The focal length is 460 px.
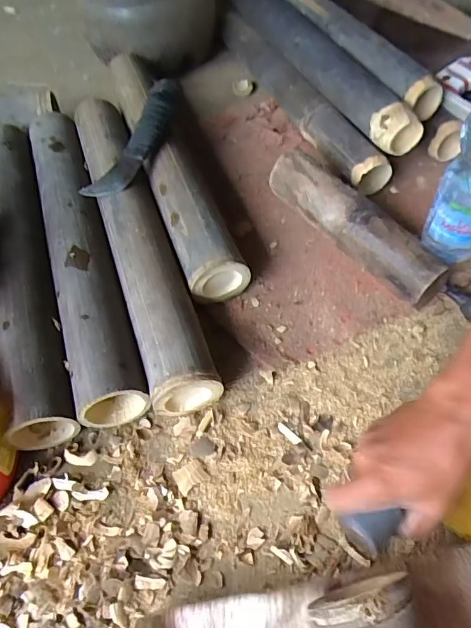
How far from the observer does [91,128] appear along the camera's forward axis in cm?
65.9

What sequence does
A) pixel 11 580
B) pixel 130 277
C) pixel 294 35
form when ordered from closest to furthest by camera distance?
pixel 11 580, pixel 130 277, pixel 294 35

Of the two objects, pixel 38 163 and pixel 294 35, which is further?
pixel 294 35

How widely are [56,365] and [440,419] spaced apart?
350 millimetres

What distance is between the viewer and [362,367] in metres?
0.506

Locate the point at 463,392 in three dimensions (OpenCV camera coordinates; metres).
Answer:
(0.162, 0.056, 0.326)

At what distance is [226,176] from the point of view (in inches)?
26.39

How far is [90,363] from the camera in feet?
1.472

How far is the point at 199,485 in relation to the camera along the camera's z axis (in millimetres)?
447

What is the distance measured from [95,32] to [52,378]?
2.227 feet

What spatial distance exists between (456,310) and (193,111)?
529mm

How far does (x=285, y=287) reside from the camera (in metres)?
0.561

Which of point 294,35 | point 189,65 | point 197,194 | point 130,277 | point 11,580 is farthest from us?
point 189,65

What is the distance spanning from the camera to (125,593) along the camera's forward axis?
393mm

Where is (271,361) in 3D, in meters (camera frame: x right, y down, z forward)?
(0.039, 0.052, 0.506)

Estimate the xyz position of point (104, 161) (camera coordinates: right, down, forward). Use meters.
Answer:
(-0.174, -0.203, 0.610)

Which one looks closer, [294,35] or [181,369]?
[181,369]

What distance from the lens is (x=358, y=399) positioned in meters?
0.487

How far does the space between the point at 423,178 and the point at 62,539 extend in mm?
617

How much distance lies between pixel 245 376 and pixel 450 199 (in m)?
0.298

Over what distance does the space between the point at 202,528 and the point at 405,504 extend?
0.188m

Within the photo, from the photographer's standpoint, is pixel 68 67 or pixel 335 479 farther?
pixel 68 67

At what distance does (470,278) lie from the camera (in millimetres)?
540
